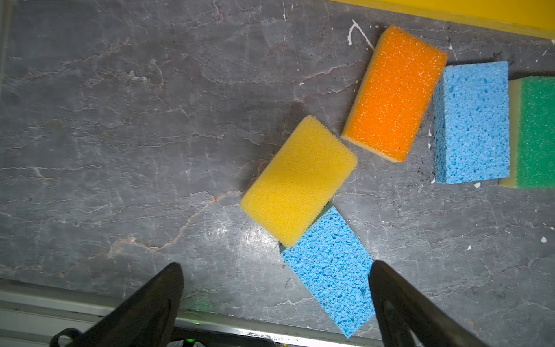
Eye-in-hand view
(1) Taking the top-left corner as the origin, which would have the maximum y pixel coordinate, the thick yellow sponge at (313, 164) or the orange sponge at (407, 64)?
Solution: the thick yellow sponge
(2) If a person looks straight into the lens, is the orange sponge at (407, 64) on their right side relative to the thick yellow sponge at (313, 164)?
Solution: no
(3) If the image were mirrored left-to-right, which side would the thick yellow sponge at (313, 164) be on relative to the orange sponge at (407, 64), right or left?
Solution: right
